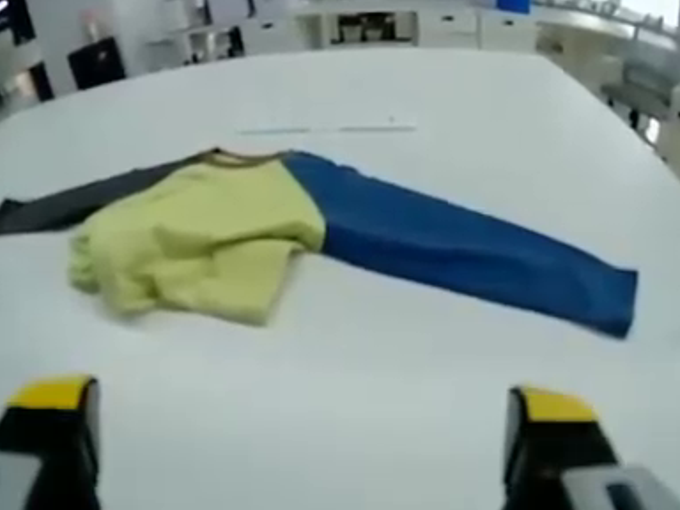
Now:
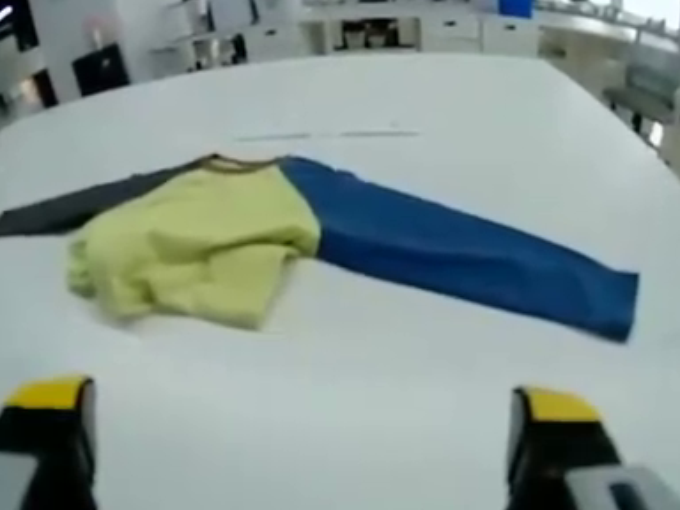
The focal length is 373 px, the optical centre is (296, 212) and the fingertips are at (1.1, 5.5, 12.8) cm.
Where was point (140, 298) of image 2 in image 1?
[145, 293]
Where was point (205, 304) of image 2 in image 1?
[210, 299]
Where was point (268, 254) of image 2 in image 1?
[273, 249]
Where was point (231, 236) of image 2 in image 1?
[235, 231]
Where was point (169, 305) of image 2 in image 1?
[173, 300]
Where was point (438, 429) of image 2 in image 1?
[443, 423]
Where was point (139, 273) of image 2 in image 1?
[143, 268]
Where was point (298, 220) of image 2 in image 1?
[302, 215]
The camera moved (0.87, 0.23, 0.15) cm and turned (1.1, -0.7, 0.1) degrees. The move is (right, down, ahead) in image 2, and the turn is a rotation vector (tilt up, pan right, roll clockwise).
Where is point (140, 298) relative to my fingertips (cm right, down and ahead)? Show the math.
Same point in image 1: (145, 293)
Lens distortion: too large to triangulate
Estimated depth ~ 31.7 cm
Right of the camera ~ -14.4 cm
Down from the camera ~ 7.9 cm
From the fingertips = (right, down, depth) - fingertips = (-14.4, 7.9, 31.7) - (1.1, 5.5, 12.8) = (-15.5, 2.4, 18.9) cm
Between the fingers? no
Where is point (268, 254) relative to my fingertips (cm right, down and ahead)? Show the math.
Same point in image 1: (273, 249)
Lens distortion: small
With the camera's turn undone = (273, 249) rotated by (-1.1, 0.7, -0.1) degrees = (278, 256)
Disparity in x = 278 - 268 = 10 px
Pixels from centre = 278 - 296 = -18 px
Depth = (focal length * move right - pixels from centre * move ahead) / disparity = (373 * 0.87 - (-18) * 0.15) / 10 = (324.51 - (-2.7)) / 10 = 327.21 / 10 = 32.7 cm
Right of the camera = (x - centre x) * depth / focal length = (268 - 296) * 32.7 / 373 = -2.5 cm
Down from the camera = (y - centre y) * depth / focal length = (254 - 212) * 32.7 / 373 = 3.7 cm
From the fingertips = (right, down, depth) - fingertips = (-2.5, 3.7, 32.7) - (1.1, 5.5, 12.8) = (-3.6, -1.8, 19.9) cm
Between the fingers? no
